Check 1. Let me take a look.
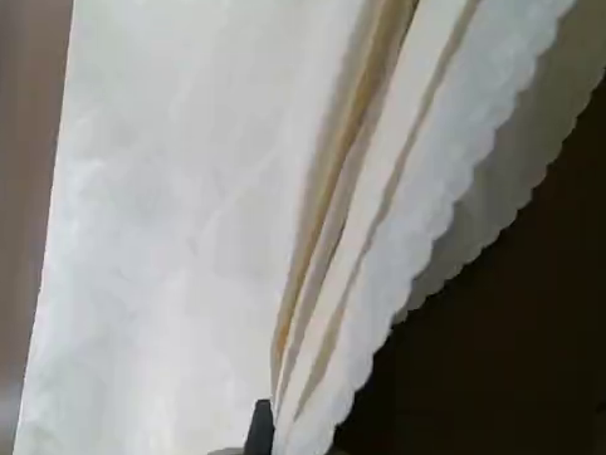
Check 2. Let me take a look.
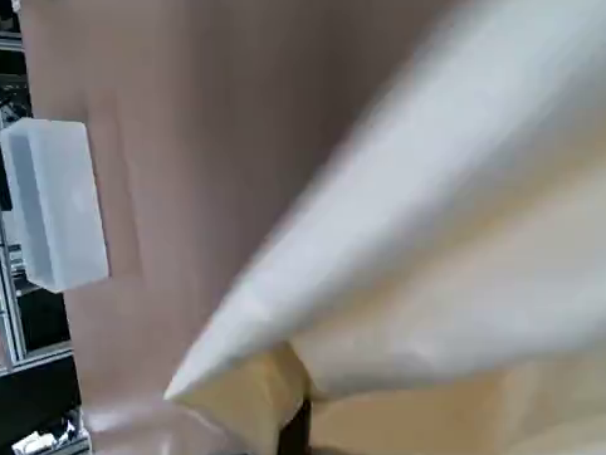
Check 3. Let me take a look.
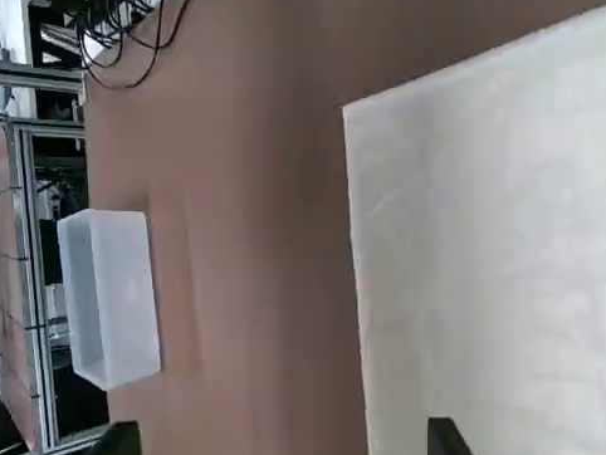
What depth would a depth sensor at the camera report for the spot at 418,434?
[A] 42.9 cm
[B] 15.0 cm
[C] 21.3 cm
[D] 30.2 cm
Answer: [A]
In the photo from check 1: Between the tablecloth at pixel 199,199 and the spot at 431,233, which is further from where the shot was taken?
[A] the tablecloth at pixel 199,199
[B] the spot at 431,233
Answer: [A]
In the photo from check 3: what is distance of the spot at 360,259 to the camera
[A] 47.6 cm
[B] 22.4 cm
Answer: [A]
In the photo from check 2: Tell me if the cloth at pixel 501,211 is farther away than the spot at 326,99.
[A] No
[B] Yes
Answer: [A]
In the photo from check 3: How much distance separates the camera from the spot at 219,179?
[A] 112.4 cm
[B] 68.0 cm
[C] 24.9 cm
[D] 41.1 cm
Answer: [B]
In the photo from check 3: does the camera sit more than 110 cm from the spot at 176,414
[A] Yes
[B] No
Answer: [B]
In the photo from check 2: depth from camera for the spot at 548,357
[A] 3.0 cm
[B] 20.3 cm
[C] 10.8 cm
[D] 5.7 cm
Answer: [B]
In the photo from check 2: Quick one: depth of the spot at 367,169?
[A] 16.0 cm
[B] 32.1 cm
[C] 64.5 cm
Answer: [A]
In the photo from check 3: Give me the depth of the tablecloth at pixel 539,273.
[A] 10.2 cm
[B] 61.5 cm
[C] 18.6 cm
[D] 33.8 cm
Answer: [D]
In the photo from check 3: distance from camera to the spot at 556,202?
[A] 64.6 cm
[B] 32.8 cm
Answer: [B]
